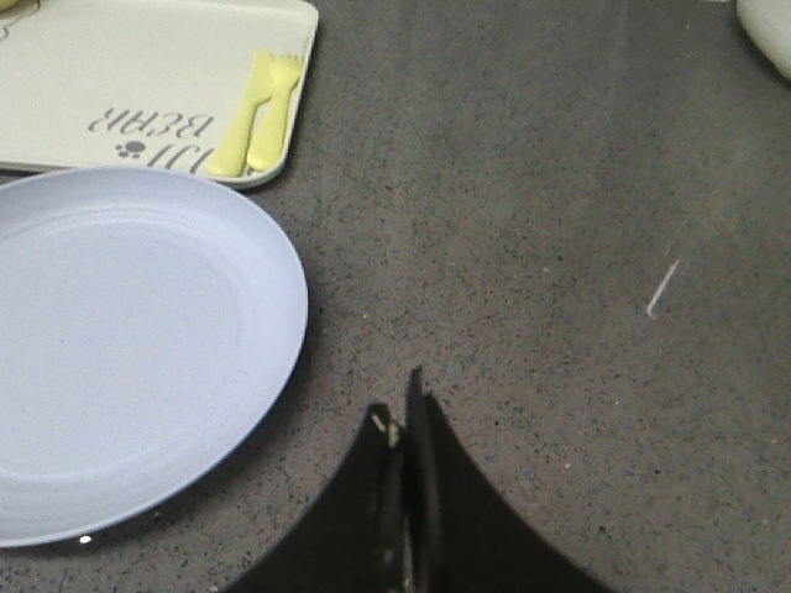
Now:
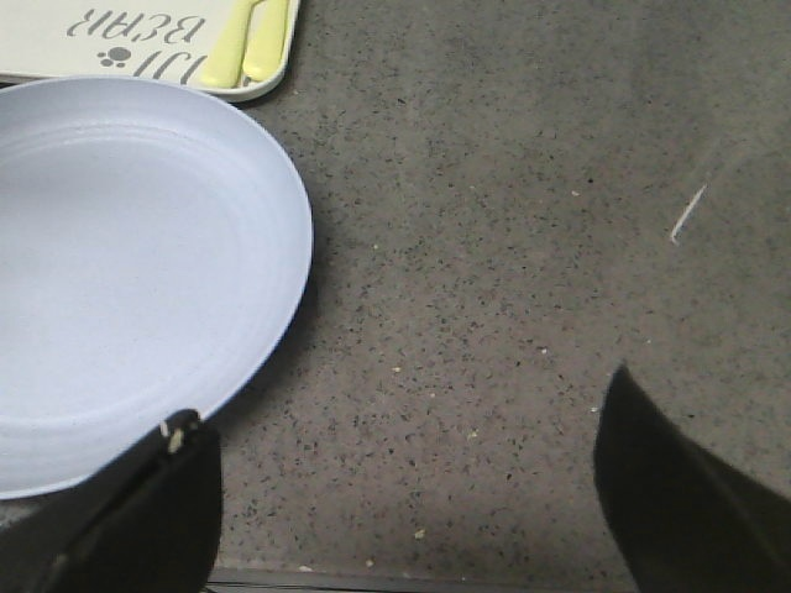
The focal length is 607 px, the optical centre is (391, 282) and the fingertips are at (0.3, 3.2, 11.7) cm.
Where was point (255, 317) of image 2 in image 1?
[252, 380]
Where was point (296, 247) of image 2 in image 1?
[291, 317]
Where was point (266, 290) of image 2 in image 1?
[263, 356]
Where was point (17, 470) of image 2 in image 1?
[28, 520]
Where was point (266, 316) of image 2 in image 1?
[263, 380]
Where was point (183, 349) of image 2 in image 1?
[185, 410]
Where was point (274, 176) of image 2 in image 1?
[274, 253]
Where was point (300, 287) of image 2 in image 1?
[295, 354]
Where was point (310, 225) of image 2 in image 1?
[306, 297]
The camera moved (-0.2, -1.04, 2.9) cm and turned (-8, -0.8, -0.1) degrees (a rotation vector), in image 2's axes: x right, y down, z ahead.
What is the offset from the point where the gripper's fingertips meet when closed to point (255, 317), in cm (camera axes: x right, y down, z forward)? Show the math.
In image 1: (252, 380)
Lens distortion: small
Without the rotation = (252, 380) rotated by (8, 0.8, 0.1) degrees = (262, 294)
Shift in y = 294 - 317 = -23 px
Pixels from centre = 294 - 282 = 12 px
Depth = (focal length · move down - pixels from centre · move ahead) / shift = (607 · (-1.04) - 12 · 2.9) / (-23) = (-631.28 - 34.8) / (-23) = -666.08 / (-23) = 29.0 cm
Right of the camera = (x - centre x) · depth / focal length = (255 - 391) · 29.0 / 607 = -6.5 cm
Down from the camera = (y - centre y) · depth / focal length = (317 - 282) · 29.0 / 607 = 1.7 cm
From the fingertips = (right, down, depth) - fingertips = (-6.5, 1.7, 29.0) - (0.3, 3.2, 11.7) = (-6.8, -1.5, 17.3) cm
Between the fingers? no
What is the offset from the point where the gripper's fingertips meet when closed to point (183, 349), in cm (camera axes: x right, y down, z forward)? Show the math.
In image 1: (185, 410)
Lens distortion: small
Without the rotation = (185, 410) rotated by (8, 0.8, 0.1) degrees = (198, 323)
Shift in y = 323 - 349 = -26 px
Pixels from centre = 323 - 282 = 41 px
Depth = (focal length · move down - pixels from centre · move ahead) / shift = (607 · (-1.04) - 41 · 2.9) / (-26) = (-631.28 - 118.9) / (-26) = -750.18 / (-26) = 28.9 cm
Right of the camera = (x - centre x) · depth / focal length = (183 - 391) · 28.9 / 607 = -9.9 cm
Down from the camera = (y - centre y) · depth / focal length = (349 - 282) · 28.9 / 607 = 3.2 cm
From the fingertips = (right, down, depth) - fingertips = (-9.9, 3.2, 28.9) - (0.3, 3.2, 11.7) = (-10.2, 0.0, 17.2) cm
Between the fingers? no
